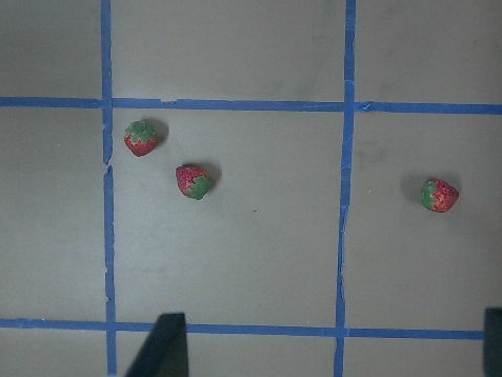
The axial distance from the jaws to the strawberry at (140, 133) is 310 millimetres.
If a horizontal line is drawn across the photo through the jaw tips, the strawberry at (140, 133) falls above it.
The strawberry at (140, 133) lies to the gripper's left.
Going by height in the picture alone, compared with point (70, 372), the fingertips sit higher.
